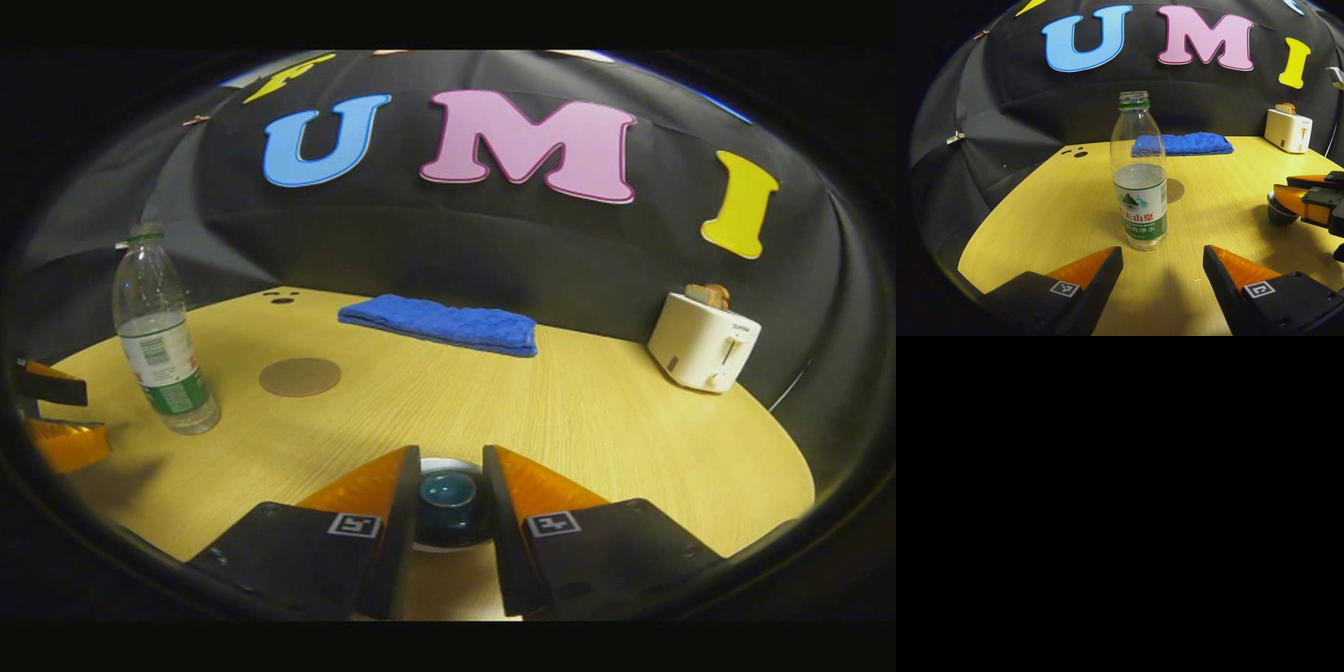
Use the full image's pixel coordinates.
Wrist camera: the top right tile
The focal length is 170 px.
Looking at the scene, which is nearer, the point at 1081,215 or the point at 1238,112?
the point at 1081,215

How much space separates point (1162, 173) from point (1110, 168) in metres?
0.320

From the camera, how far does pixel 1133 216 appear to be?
19.3cm

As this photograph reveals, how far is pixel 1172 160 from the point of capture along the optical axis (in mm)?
472

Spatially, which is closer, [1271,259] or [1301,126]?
[1271,259]

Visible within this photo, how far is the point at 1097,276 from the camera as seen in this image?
9.8 cm

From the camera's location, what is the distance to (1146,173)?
167 millimetres

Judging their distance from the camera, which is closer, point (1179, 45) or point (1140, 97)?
point (1140, 97)

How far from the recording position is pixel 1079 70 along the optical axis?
0.498 metres

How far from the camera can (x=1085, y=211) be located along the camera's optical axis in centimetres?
33.1

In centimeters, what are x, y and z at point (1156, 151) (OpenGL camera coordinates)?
(3.5, 1.8, -16.3)

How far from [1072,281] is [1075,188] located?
335 millimetres

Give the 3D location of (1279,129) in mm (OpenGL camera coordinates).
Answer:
(598, 180, -429)

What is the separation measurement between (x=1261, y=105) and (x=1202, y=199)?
22.66 inches

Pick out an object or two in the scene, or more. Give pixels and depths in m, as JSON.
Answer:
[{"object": "wooden table", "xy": [1046, 216], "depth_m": 0.330}, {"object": "teacup", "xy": [1280, 215], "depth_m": 0.167}]

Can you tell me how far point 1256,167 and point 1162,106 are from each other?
390 mm

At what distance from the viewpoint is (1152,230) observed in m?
0.203

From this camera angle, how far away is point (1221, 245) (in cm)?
19.5
